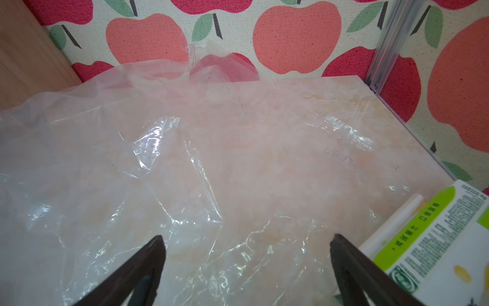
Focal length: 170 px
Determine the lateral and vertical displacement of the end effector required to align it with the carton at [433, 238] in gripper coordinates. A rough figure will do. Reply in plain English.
Go 14 cm right and 2 cm down.
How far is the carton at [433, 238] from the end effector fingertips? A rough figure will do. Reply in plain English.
Roughly 14 cm.
